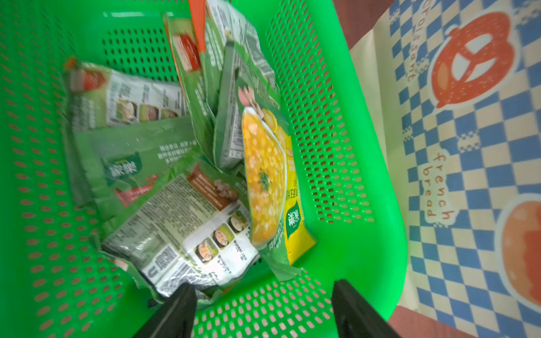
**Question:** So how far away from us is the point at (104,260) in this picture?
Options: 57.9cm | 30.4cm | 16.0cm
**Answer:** 16.0cm

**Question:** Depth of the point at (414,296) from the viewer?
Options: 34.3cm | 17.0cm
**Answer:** 17.0cm

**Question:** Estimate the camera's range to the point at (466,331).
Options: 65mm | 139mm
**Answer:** 139mm

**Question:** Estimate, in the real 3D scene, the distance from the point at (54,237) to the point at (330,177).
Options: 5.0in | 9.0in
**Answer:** 9.0in

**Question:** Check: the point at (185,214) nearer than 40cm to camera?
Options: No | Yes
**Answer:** Yes

